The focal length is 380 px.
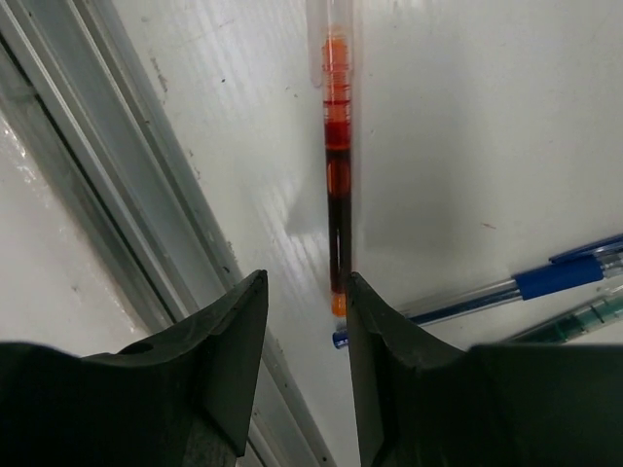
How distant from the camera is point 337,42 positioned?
12.8 cm

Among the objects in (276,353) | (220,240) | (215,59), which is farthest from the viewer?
(276,353)

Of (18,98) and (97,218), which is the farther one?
(97,218)

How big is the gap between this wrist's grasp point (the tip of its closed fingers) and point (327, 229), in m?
0.025

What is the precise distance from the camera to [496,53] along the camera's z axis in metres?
0.123

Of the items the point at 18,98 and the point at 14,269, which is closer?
the point at 18,98

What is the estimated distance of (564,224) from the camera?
0.471 ft

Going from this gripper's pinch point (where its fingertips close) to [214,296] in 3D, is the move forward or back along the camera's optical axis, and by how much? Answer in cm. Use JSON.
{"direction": "forward", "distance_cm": 4.0}

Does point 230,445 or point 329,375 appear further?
point 329,375

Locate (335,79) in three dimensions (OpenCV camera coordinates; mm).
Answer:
(5, -52, 132)

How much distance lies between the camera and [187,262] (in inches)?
7.20

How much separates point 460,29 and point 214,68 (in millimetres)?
86

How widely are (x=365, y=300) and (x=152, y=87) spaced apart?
11.6 cm

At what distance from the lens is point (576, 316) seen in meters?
0.155

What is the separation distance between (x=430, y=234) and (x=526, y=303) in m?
0.052

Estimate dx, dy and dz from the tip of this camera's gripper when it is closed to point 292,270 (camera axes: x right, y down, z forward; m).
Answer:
(-0.007, -0.001, 0.025)

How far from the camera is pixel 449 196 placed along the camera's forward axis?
146 millimetres

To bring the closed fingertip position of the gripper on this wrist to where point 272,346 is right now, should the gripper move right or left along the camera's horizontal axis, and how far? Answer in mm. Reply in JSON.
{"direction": "left", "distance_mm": 19}

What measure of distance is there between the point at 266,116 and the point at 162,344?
0.313 ft

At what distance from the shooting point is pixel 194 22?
0.135m

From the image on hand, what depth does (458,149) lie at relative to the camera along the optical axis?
138 millimetres

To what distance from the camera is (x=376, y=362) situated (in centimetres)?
6.8

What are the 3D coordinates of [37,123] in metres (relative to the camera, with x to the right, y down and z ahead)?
(-0.122, -0.047, 0.163)

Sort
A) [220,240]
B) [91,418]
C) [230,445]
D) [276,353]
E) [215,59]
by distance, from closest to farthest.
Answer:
[91,418]
[230,445]
[215,59]
[220,240]
[276,353]

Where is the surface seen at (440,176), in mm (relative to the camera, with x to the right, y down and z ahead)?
(45, -20, 144)

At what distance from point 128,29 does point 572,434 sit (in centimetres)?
16.9
